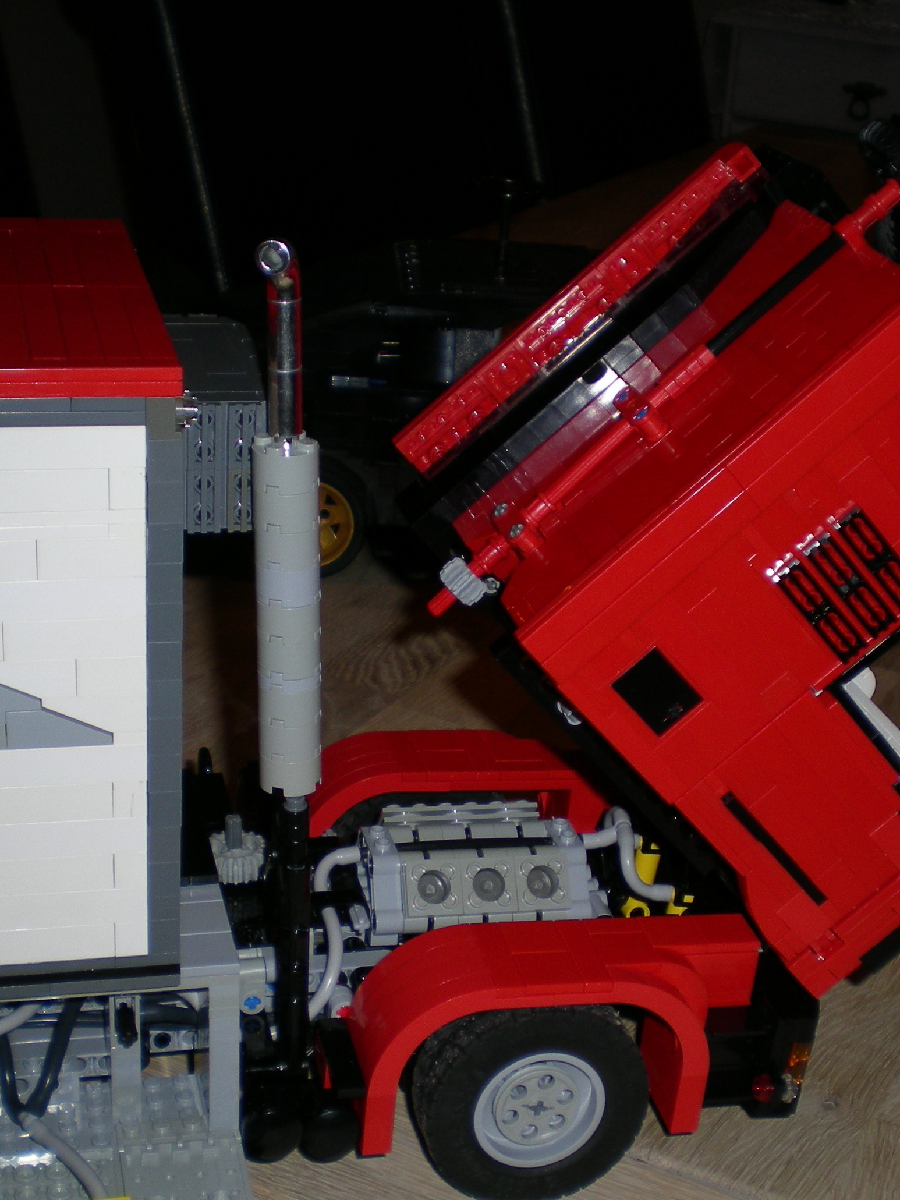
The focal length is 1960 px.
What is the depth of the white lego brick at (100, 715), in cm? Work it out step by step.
Endpoints: (43, 704), (146, 701)
True size ~ 2.4 cm
Apparent size = sqrt((146 - 43)**2 + (704 - 701)**2) = 103 px
Depth = focal length * true size / apparent size = 1960 * 2.4 / 103 = 45.7 cm
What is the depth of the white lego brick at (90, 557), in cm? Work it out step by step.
Endpoints: (36, 558), (145, 554)
True size ~ 2.5 cm
Apparent size = sqrt((145 - 36)**2 + (558 - 554)**2) = 109 px
Depth = focal length * true size / apparent size = 1960 * 2.5 / 109 = 45.0 cm
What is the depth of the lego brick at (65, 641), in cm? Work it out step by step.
Endpoints: (3, 640), (145, 636)
True size ~ 3.3 cm
Apparent size = sqrt((145 - 3)**2 + (640 - 636)**2) = 142 px
Depth = focal length * true size / apparent size = 1960 * 3.3 / 142 = 45.5 cm
